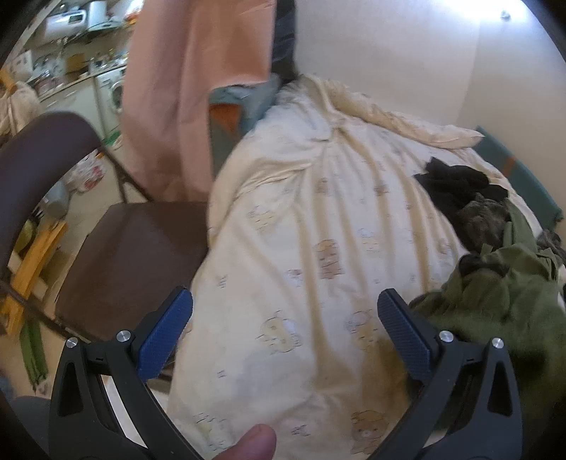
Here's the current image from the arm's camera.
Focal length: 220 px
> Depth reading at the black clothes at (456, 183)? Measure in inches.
18.4
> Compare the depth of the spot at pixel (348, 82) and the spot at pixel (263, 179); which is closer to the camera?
spot at pixel (263, 179)
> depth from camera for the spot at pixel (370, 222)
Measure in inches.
16.1
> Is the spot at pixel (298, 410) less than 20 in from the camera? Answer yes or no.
yes
